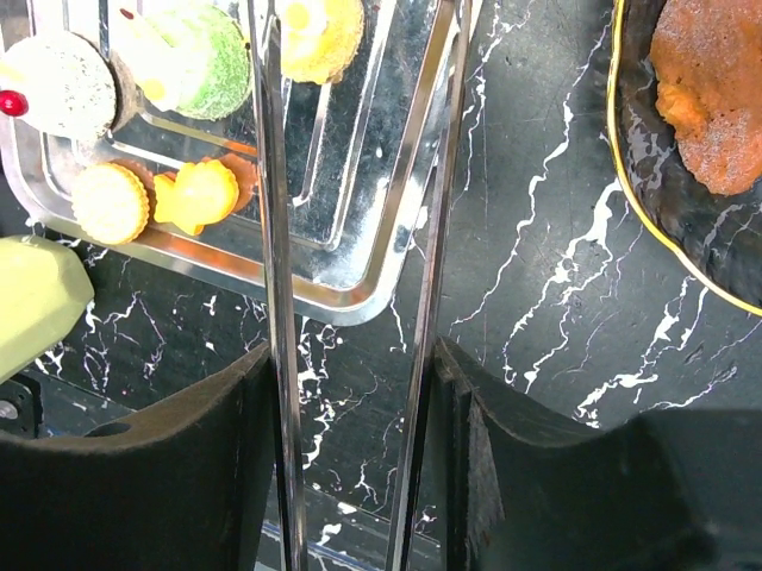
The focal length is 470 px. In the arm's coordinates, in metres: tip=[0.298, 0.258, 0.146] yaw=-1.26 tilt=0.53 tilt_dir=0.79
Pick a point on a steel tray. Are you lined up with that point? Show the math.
Steel tray: pixel (363, 133)
Going straight down, the gripper lands at: (420, 230)
Offset right in the picture: about -0.033 m
Offset up in the picture: about 0.052 m
Picture right, in the arm's axes = (cos(yaw), sin(yaw)) = (cos(-1.26), sin(-1.26)) = (0.306, -0.952)
Picture up, in the arm's axes = (-sin(yaw), cos(yaw)) = (0.952, 0.306)
Move = offset right * picture right + offset up * picture up = -0.033 * (0.306, -0.952) + 0.052 * (0.952, 0.306) = (0.039, 0.047) m
Target = tip + move = (0.298, 0.258) + (0.039, 0.047) = (0.337, 0.305) m
Length of the move = sqrt(0.039^2 + 0.047^2) = 0.061 m
Lined up (within 0.02 m)? 0.061 >= 0.02, so no
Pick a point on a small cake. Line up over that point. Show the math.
Small cake: pixel (110, 196)
Going straight down, the gripper lands at: (420, 230)
Offset right in the picture: about -0.185 m
Offset up in the picture: about 0.012 m
Picture right, in the arm's axes = (cos(yaw), sin(yaw)) = (cos(-1.26), sin(-1.26)) = (0.306, -0.952)
Picture up, in the arm's axes = (-sin(yaw), cos(yaw)) = (0.952, 0.306)
Move = offset right * picture right + offset up * picture up = -0.185 * (0.306, -0.952) + 0.012 * (0.952, 0.306) = (-0.045, 0.180) m
Target = tip + move = (0.298, 0.258) + (-0.045, 0.180) = (0.253, 0.438) m
Length of the move = sqrt((-0.045)^2 + 0.180^2) = 0.186 m
Lined up before moving (within 0.02 m)? 0.186 >= 0.02, so no
